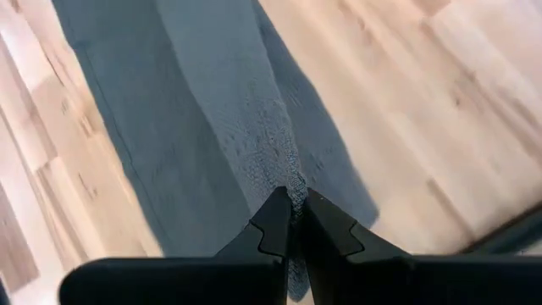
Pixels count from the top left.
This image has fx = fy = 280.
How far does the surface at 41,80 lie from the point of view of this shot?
Approx. 36 centimeters
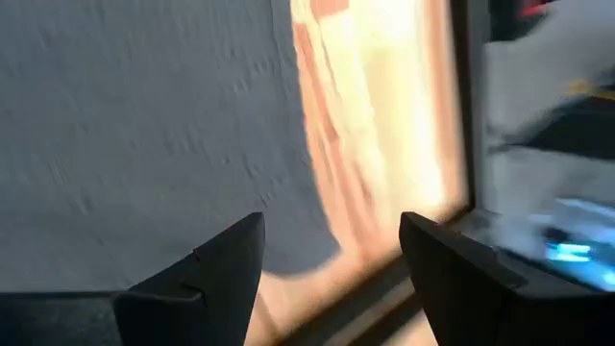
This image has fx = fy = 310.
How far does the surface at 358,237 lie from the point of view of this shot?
Approx. 27 centimeters
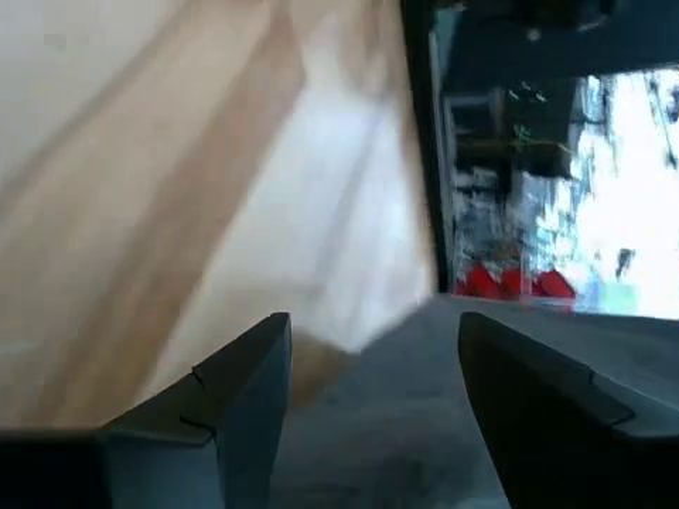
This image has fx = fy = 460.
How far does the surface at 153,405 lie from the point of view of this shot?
Approx. 6 centimeters
